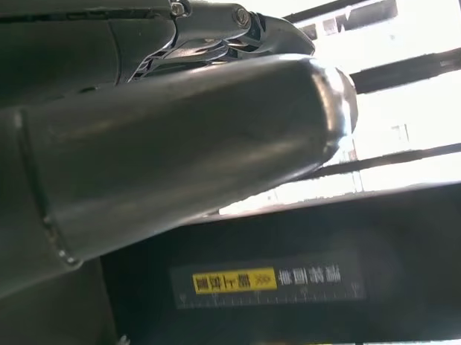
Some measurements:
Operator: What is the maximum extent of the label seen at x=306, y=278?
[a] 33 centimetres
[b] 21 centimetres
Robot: b
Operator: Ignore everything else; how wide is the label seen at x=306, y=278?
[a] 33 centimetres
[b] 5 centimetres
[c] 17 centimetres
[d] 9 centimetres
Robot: b
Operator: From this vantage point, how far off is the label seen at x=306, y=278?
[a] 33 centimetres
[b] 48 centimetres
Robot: a
